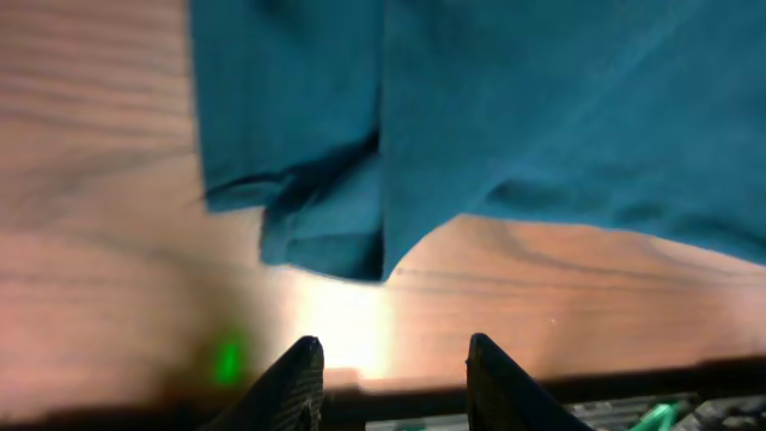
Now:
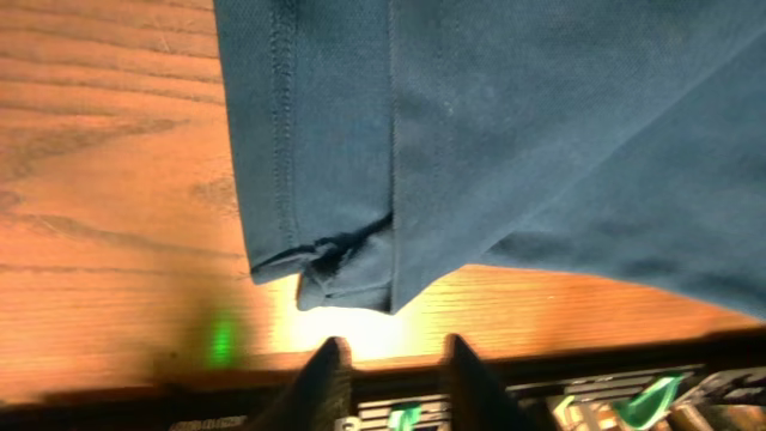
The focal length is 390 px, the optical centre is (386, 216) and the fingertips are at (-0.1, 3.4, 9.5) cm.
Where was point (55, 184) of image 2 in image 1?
[90, 200]
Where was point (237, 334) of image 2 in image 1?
[244, 351]
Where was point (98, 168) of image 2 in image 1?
[127, 186]
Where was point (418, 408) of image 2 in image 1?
[423, 430]
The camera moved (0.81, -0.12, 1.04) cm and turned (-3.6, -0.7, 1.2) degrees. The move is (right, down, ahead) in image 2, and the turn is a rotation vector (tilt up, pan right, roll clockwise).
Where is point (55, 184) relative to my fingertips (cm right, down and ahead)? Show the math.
Same point in image 1: (90, 200)
Lens distortion: small
Corrected for the turn = (90, 200) rotated by (3.6, 0.7, -1.2) degrees = (96, 182)
Disparity in x = 96 - 55 = 41 px
Pixels from centre = 96 - 386 = -290 px
Depth = (focal length * move right - pixels from centre * move ahead) / disparity = (390 * 0.81 - (-290) * 1.04) / 41 = (315.9 - (-301.6)) / 41 = 617.5 / 41 = 15.1 cm
Right of the camera ≈ -13.0 cm
Down from the camera ≈ -1.2 cm
Offset = (right, down, depth) - fingertips = (-13.0, -1.2, 15.1) - (-0.1, 3.4, 9.5) = (-12.9, -4.6, 5.6) cm
Between the fingers? no
